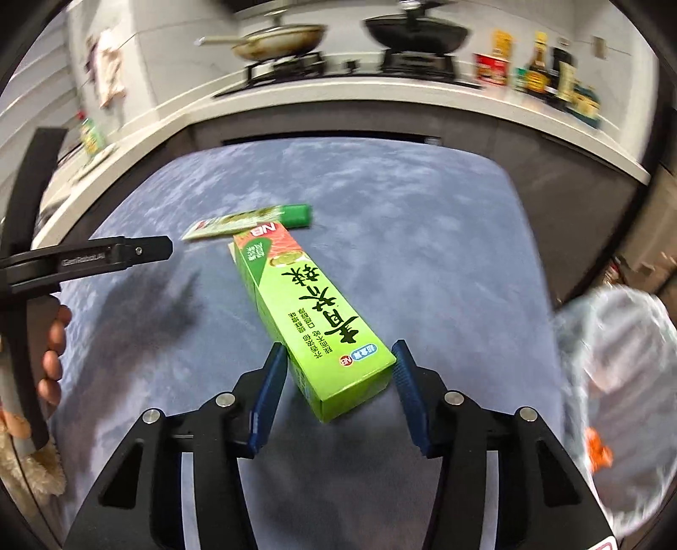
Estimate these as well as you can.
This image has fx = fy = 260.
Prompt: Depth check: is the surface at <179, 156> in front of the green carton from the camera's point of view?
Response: No

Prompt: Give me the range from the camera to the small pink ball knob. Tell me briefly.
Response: I can't spot any small pink ball knob.

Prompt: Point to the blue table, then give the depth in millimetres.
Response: <423, 253>, 199 mm

